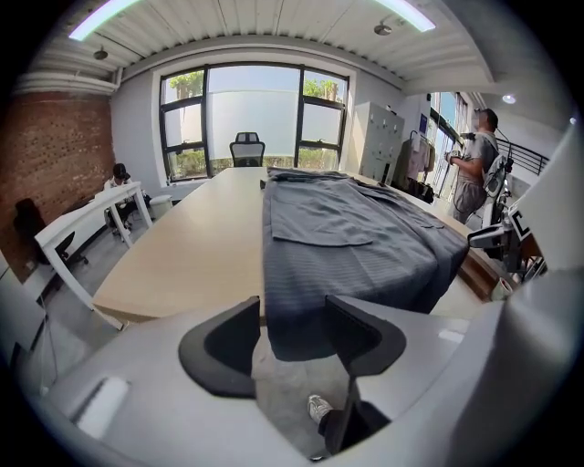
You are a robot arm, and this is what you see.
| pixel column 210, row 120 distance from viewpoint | 185 centimeters |
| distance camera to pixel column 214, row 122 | 190 centimeters |
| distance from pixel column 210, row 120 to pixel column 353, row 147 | 260 centimeters |
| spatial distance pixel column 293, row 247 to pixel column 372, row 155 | 261 centimeters |
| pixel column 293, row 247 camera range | 16 centimeters |
